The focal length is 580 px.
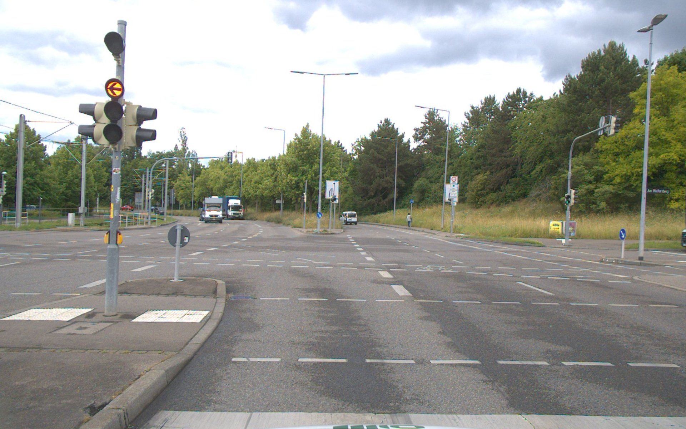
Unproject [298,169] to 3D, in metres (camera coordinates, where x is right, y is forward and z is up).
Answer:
(-5.32, 61.75, 4.18)

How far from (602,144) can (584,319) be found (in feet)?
152

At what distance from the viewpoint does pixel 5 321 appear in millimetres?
7465

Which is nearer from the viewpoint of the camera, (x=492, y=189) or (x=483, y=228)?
(x=483, y=228)

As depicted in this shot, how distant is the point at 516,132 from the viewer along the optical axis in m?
62.1

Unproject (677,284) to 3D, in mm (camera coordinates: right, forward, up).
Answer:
(7508, 13150, -1593)

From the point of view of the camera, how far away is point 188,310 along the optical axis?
8.53 m

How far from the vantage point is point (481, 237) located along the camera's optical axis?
122 ft

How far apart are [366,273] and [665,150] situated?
131 feet

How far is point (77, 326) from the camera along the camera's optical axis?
735 cm

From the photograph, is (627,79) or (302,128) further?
(302,128)

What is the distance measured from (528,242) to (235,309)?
28125mm

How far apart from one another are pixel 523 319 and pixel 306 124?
185 ft

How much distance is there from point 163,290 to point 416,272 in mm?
6955

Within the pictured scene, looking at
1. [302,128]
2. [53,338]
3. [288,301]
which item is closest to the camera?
[53,338]

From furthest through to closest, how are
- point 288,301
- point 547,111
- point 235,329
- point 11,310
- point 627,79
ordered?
point 547,111, point 627,79, point 288,301, point 11,310, point 235,329

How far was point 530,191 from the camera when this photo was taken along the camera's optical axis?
67.2 m

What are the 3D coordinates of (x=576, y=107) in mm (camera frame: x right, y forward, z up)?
(21154, 53591, 9137)

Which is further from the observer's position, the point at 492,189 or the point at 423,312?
the point at 492,189

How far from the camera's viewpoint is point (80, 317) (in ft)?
25.7

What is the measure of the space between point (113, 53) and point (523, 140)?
6478 cm

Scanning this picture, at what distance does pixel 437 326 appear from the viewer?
7858 mm

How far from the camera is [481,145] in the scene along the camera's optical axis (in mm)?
75811
